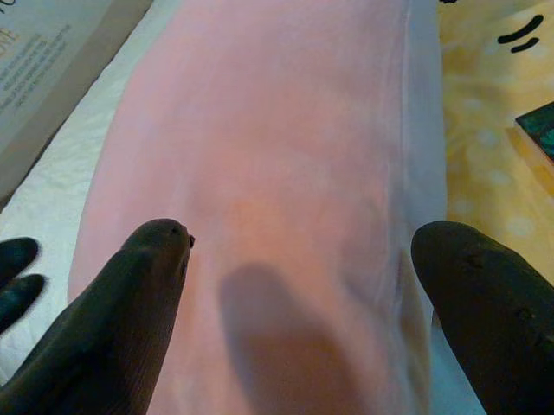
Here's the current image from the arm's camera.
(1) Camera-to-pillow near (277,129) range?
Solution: 150 millimeters.
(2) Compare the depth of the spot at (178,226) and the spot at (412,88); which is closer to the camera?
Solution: The spot at (178,226).
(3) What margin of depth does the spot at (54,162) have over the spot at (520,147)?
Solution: 609 millimeters.
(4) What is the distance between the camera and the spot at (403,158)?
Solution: 134 millimeters.
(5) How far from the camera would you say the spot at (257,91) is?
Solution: 165 millimeters.
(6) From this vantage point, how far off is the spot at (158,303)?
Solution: 77 millimeters.
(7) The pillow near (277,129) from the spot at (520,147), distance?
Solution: 137 millimeters.
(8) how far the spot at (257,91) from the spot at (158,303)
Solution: 117 millimeters.
